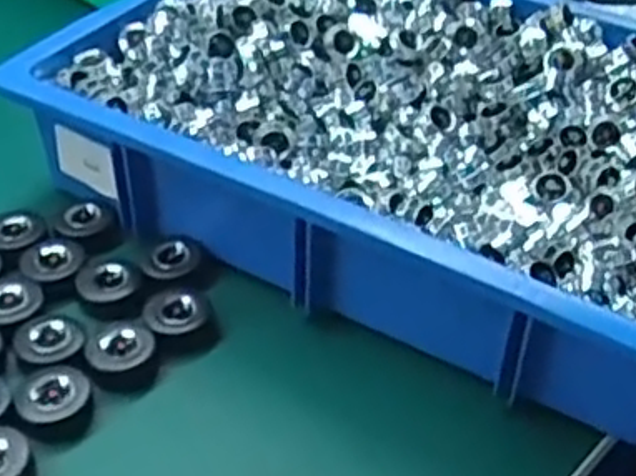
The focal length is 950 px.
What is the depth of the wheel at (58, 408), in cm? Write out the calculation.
Edges: (13, 402), (93, 402)
Real size ≈ 4.2 cm
Size in pixels = 93 - 13 = 80 px
Depth = focal length × real size / size in pixels = 950 × 4.2 / 80 = 49.9 cm
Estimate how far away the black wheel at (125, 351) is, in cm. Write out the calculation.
Edges: (84, 355), (157, 355)
Real size ≈ 4.0 cm
Size in pixels = 157 - 84 = 73 px
Depth = focal length × real size / size in pixels = 950 × 4.0 / 73 = 52.1 cm
